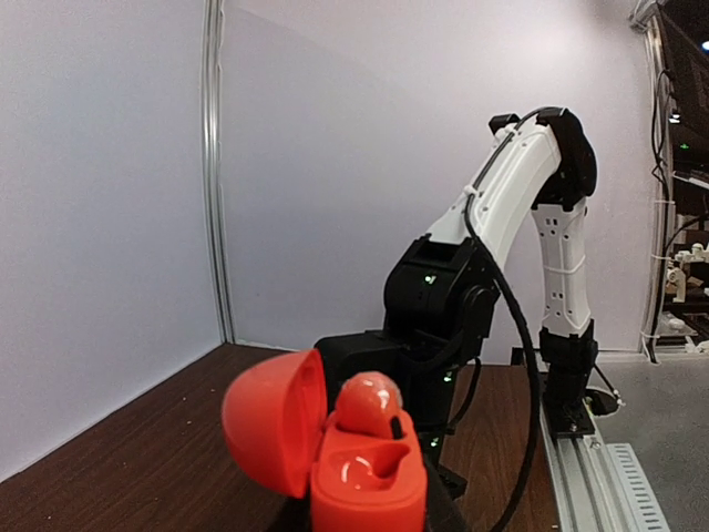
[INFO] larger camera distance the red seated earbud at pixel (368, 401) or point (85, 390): Point (85, 390)
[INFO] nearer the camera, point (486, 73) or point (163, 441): Point (163, 441)
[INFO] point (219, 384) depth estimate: 68 centimeters
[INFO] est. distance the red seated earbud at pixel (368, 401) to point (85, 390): 68 centimeters
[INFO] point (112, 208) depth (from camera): 59 centimeters
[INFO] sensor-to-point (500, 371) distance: 68 centimeters
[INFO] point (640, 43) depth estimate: 53 centimeters
